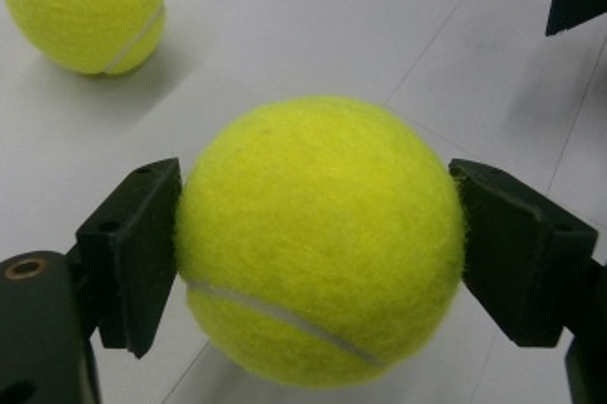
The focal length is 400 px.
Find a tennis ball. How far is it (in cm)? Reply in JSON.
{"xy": [321, 224], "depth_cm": 7.9}
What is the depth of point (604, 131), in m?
0.224
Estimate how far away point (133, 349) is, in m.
0.082
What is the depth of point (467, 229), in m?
0.100
